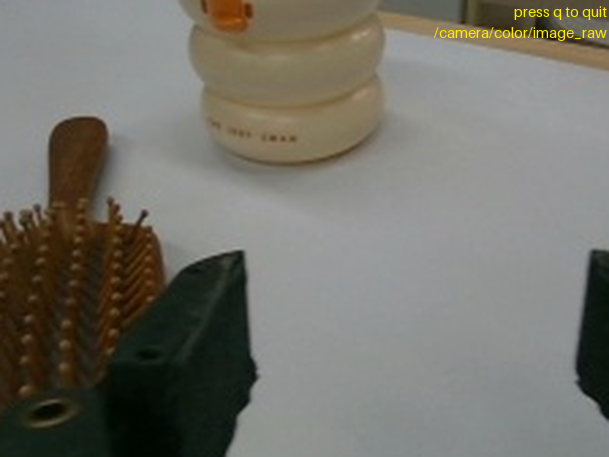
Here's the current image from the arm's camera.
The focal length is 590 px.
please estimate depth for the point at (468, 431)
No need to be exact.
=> 18 cm
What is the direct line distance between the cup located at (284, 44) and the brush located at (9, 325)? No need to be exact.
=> 17 cm
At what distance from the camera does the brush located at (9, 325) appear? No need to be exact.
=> 20 cm
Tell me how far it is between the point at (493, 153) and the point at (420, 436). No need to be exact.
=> 18 cm
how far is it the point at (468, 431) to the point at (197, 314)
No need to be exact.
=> 13 cm
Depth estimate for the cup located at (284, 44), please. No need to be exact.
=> 28 cm
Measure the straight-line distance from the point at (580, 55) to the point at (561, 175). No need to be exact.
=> 22 cm
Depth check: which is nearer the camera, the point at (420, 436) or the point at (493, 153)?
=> The point at (420, 436)
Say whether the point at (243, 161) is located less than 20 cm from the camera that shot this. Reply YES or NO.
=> NO
